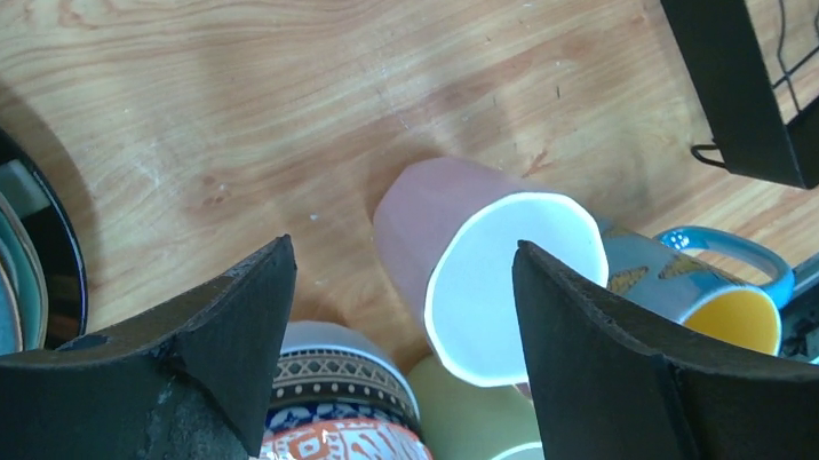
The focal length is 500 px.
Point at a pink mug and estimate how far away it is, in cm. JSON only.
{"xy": [458, 211], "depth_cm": 19.0}
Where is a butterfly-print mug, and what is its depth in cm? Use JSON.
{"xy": [683, 288], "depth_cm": 23.8}
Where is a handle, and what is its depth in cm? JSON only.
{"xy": [683, 237], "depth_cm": 33.1}
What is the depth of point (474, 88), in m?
0.29
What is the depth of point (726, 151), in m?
0.32
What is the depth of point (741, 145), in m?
0.31
